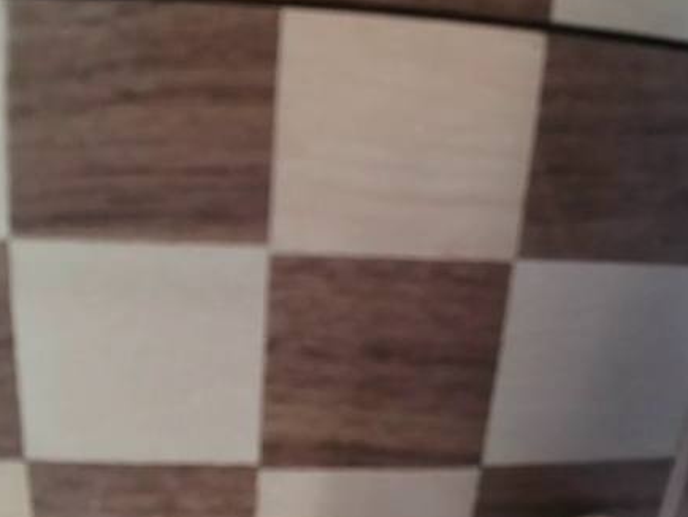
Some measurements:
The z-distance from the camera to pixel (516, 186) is 10 cm.
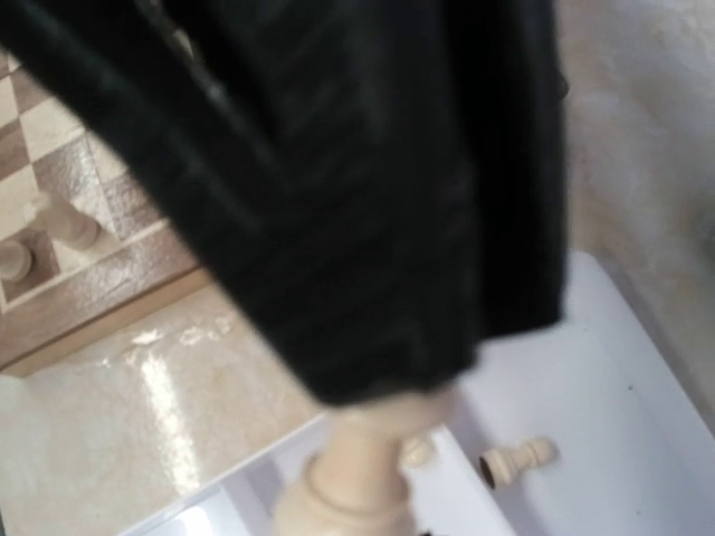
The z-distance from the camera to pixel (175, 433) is 23 cm.
